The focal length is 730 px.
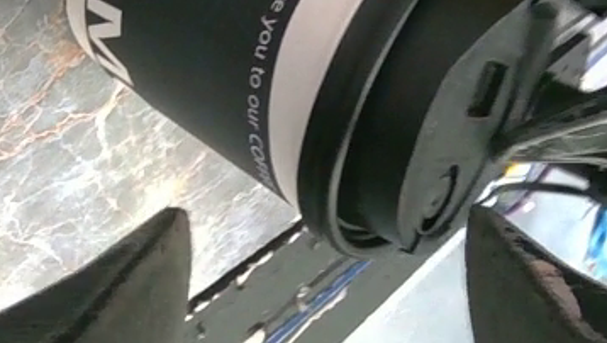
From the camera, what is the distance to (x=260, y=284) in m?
0.370

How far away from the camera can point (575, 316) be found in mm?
88

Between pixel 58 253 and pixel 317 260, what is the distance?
0.173 meters

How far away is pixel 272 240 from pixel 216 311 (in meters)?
0.043

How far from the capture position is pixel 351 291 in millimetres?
443

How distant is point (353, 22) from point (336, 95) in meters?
0.015

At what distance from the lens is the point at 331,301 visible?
428 mm

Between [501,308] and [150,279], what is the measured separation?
0.176 ft

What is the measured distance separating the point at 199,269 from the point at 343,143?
191 millimetres

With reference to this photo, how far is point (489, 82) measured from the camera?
0.161 metres

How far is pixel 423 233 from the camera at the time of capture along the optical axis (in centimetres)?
17.5

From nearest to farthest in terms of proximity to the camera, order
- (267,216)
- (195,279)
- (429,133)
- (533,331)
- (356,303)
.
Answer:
(533,331), (429,133), (195,279), (267,216), (356,303)

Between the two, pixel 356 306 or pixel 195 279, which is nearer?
pixel 195 279

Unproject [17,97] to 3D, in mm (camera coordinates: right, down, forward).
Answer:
(-85, -22, 221)

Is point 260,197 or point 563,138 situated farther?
point 260,197

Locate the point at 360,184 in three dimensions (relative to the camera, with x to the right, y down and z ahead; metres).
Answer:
(0.012, 0.003, 0.155)

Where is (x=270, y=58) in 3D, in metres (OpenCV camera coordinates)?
(-0.007, -0.024, 0.157)

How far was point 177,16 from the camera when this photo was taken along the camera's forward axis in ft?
0.587

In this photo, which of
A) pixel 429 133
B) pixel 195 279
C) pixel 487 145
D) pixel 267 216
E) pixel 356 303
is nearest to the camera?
pixel 429 133

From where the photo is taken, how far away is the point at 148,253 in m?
0.115

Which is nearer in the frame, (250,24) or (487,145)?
(250,24)

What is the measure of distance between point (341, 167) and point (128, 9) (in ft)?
0.267

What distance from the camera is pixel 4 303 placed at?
25.0 cm
